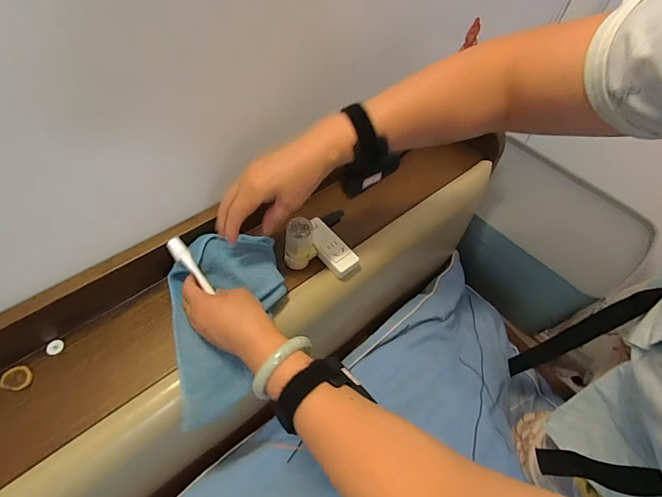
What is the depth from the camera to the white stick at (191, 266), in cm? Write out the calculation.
Edges: (174, 237), (210, 294)
True span across the view ~ 7.9 cm
Span in the image = sqrt((210 - 174)**2 + (294 - 237)**2) = 67 px
Focal length ~ 370 px
Depth = focal length * true span / span in the image = 370 * 7.9 / 67 = 43.6 cm
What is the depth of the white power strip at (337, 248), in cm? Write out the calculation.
Edges: (310, 220), (356, 268)
True span across the view ~ 9.3 cm
Span in the image = sqrt((356 - 310)**2 + (268 - 220)**2) = 66 px
Depth = focal length * true span / span in the image = 370 * 9.3 / 66 = 52.1 cm
